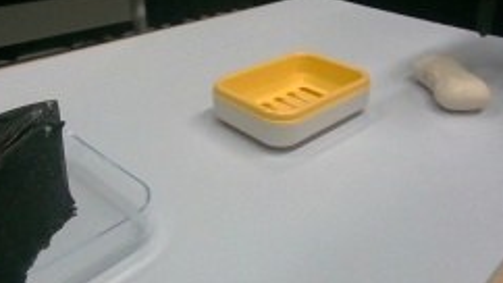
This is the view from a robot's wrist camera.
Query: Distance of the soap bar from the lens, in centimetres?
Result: 41.7 cm
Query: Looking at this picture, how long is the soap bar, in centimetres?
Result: 8.5 cm
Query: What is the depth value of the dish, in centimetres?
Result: 42.8 cm
